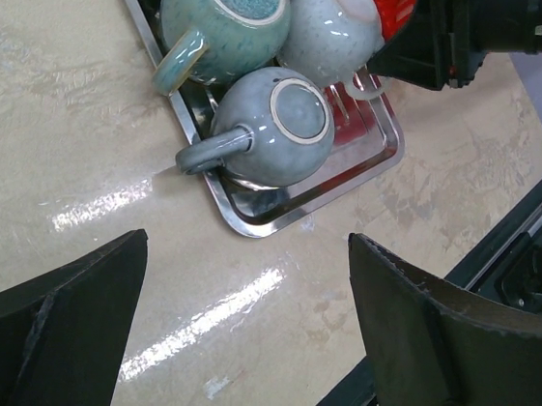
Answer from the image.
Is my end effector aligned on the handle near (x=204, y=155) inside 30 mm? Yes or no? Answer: no
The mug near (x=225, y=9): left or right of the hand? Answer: left
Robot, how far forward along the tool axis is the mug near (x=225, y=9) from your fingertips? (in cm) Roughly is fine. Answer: about 19 cm
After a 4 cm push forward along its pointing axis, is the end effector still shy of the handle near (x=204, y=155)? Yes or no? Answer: yes
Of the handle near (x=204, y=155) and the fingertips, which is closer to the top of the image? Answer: the handle near (x=204, y=155)
